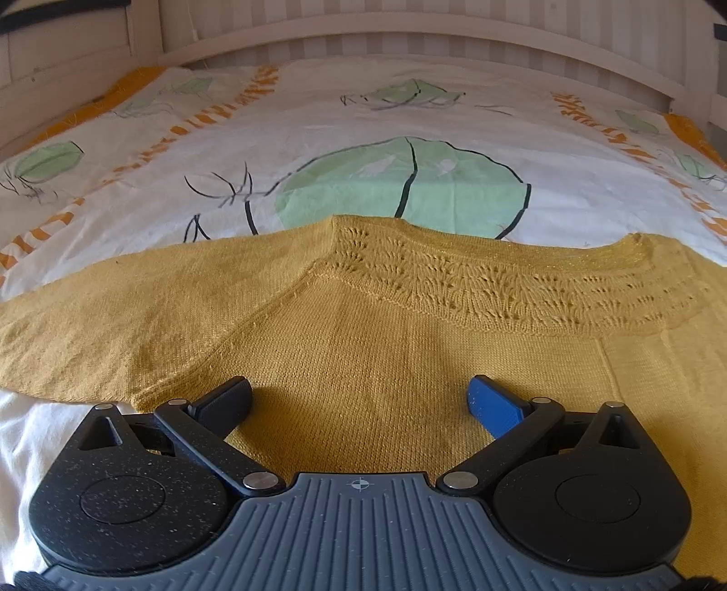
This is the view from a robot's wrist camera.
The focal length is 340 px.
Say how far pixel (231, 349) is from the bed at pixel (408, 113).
47.8 cm
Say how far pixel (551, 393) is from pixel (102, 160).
67.2 cm
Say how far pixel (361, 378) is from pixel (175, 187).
30.3 cm
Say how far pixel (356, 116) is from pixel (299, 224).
34.0 cm
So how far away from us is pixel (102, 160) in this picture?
42.3 cm
